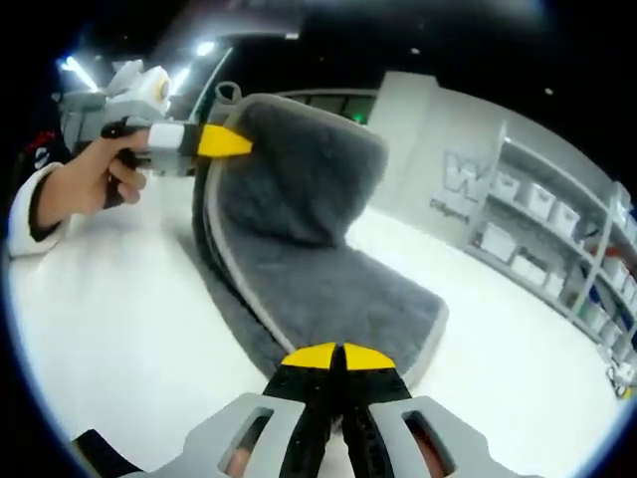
The distance separating pixel x=460, y=102 and the grey towel located at x=299, y=239 is roughly three hundred two centimetres.
In camera coordinates, the grey towel located at x=299, y=239 has a depth of twenty-three centimetres.
From the lens, pixel x=404, y=363 is about eleven centimetres away.
The distance from the camera to pixel x=238, y=186 comes out to eighteen centimetres.
